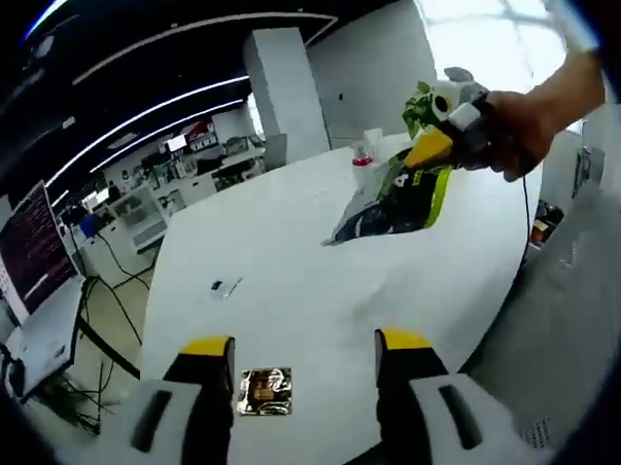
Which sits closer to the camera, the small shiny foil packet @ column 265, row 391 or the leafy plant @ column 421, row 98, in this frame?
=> The small shiny foil packet.
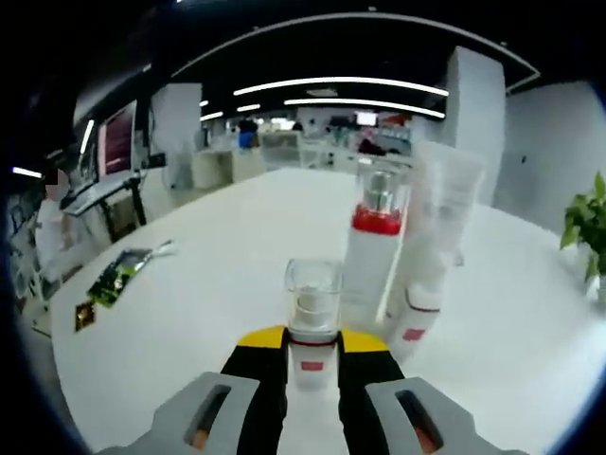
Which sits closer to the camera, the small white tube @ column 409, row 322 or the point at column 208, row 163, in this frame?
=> The small white tube @ column 409, row 322.
